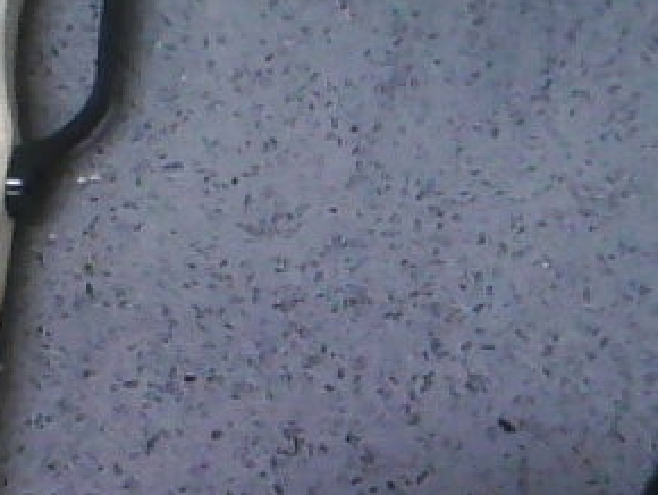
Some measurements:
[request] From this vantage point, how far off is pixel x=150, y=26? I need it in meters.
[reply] 0.287
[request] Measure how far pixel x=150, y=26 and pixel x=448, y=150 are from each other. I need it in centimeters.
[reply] 8.4
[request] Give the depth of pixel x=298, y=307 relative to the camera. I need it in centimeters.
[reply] 26.0
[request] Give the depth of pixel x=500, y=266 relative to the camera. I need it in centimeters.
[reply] 26.7
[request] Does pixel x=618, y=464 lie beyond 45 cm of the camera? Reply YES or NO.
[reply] NO
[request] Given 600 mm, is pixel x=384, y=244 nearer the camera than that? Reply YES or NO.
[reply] YES
